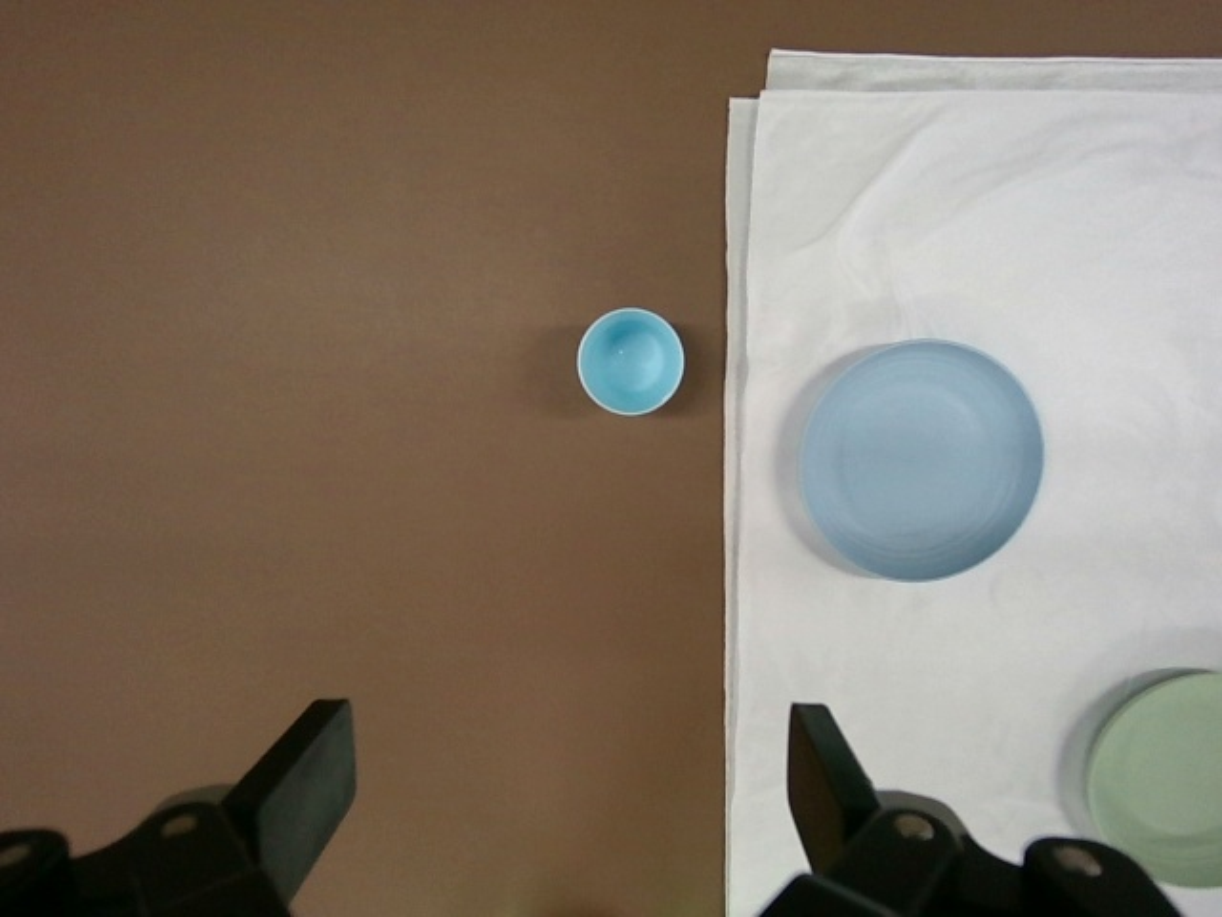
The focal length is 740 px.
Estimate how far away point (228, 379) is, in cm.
62.3
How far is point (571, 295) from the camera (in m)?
0.609
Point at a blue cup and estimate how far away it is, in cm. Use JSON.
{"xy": [631, 354], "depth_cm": 60.3}
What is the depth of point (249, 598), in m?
0.648
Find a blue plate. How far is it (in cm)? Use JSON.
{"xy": [923, 444], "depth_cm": 61.1}
